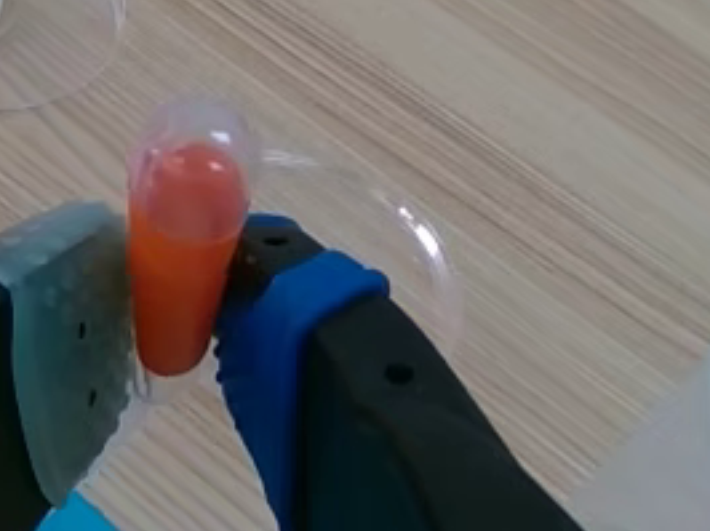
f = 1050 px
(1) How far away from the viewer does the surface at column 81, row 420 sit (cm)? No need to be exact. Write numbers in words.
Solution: eleven centimetres
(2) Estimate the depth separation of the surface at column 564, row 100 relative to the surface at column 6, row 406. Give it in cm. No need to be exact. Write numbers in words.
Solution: twenty-nine centimetres
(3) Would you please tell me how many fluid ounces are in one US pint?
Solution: There are 16 US fluid ounces in one US pint.
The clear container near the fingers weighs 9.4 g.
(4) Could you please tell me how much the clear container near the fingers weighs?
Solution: The clear container weighs 9.4 g.
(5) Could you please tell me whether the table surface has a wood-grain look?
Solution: Yes, the surface has a wood-grain look.
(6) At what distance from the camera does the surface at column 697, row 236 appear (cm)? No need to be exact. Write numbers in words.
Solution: thirty-six centimetres
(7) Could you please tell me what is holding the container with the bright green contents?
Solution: The contents are orange, held by the gripper.
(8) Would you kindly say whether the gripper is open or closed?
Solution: Closed around a clear container.
